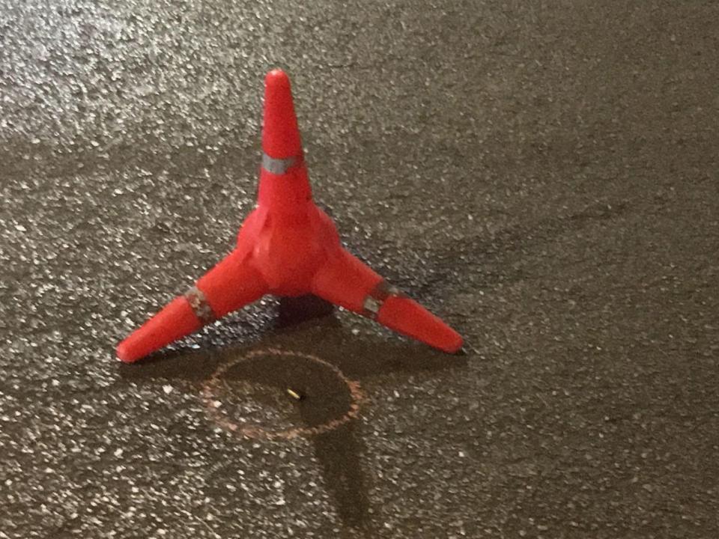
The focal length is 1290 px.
what's the real distance the point at (x=629, y=349) to the cone leg at (x=380, y=302)
Roughly is fine.
Answer: 0.3 meters or so.
Where along the depth axis is the orange traffic cone at (x=287, y=255), counting from the camera? Roughly is fine.
Answer: It's about 1.5 meters away.
Estimate the camera's range to the point at (x=629, y=349). Roughly is fine.
Answer: That's 1.5 meters.
Let me know the depth of the cone leg at (x=380, y=302). Roughly is fine.
Answer: It's about 1.5 meters away.
Tell me the distance from the viewpoint to the reflective silver stripe on cone at (x=379, y=298). Roughly is fine.
Answer: I'd estimate 1.5 meters.
What is the depth value of the point at (x=711, y=286)? Roughly is fine.
Answer: Maybe 1.6 meters.
